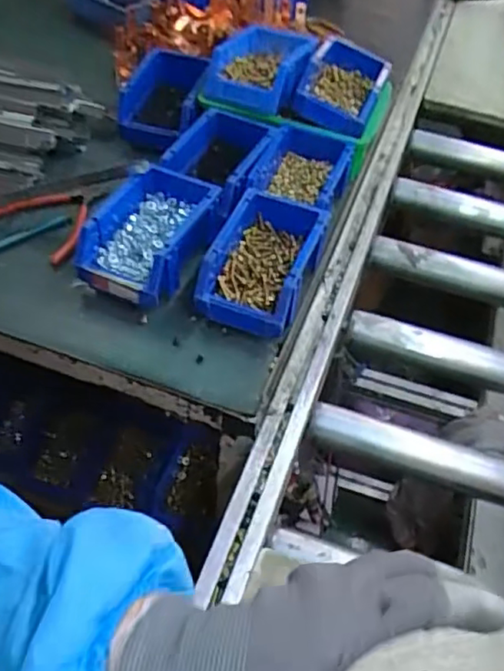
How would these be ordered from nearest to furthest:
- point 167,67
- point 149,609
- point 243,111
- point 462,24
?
point 149,609, point 243,111, point 167,67, point 462,24

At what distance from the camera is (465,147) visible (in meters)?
1.00

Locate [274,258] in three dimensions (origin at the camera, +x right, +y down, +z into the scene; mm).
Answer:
(26, -89, 704)

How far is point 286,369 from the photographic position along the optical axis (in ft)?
2.16

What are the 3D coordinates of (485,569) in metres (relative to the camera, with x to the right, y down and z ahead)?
(0.307, 0.308, 0.780)

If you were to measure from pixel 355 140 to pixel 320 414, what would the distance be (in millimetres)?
378

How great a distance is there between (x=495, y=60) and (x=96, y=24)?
0.74m

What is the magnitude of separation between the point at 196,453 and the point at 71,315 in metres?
0.38

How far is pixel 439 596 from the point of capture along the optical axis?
245 millimetres

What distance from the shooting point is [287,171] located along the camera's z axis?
0.81m

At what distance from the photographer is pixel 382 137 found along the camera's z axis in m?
0.97

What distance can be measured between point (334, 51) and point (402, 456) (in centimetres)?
57.1

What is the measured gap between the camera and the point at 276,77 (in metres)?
0.81

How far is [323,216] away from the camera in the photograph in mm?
704

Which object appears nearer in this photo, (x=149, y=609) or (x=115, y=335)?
(x=149, y=609)

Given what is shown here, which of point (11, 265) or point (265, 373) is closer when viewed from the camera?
point (265, 373)

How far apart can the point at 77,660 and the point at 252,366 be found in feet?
1.32

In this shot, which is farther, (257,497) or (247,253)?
(247,253)

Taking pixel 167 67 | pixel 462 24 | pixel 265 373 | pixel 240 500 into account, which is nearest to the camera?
pixel 240 500

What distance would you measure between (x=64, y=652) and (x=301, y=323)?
49.6cm

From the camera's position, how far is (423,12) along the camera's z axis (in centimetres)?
141.2

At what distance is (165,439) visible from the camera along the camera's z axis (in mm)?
989

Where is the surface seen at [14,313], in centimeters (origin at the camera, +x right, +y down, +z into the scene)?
(-25.5, -2.3, 66.8)
